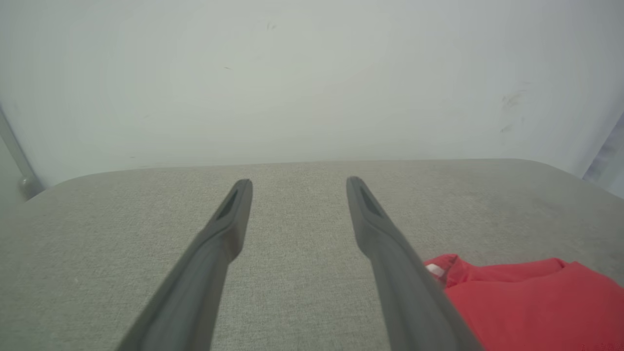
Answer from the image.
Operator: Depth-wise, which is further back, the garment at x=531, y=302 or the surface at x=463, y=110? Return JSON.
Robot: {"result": "surface at x=463, y=110"}
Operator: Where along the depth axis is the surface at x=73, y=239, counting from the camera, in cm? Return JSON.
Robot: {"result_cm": 27}
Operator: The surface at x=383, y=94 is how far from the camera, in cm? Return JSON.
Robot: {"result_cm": 65}
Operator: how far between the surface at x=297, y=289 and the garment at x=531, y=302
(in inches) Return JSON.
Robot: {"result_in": 8}
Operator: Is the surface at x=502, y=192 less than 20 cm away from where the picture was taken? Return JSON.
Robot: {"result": false}
